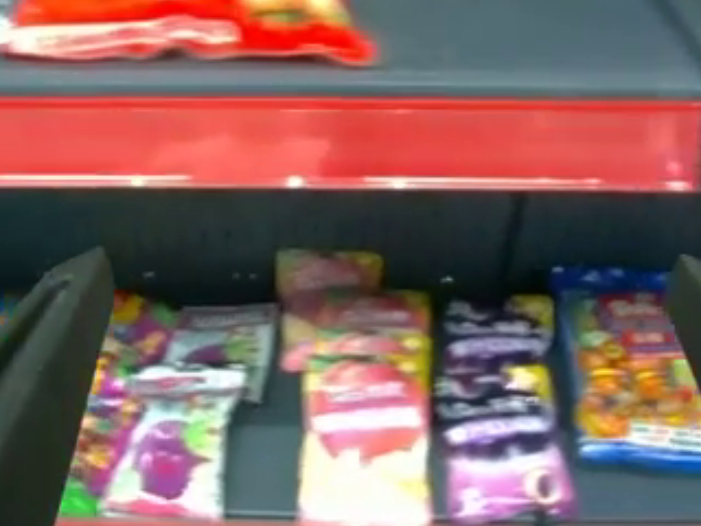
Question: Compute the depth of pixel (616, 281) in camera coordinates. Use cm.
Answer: 76.2 centimeters

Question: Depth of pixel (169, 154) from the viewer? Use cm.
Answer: 33.1 centimeters

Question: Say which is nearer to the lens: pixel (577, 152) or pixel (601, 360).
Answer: pixel (577, 152)

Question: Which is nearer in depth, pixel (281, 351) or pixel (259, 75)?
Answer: pixel (259, 75)

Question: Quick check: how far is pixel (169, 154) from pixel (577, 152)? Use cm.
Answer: 18.3 centimeters

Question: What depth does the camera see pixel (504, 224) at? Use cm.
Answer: 75.4 centimeters

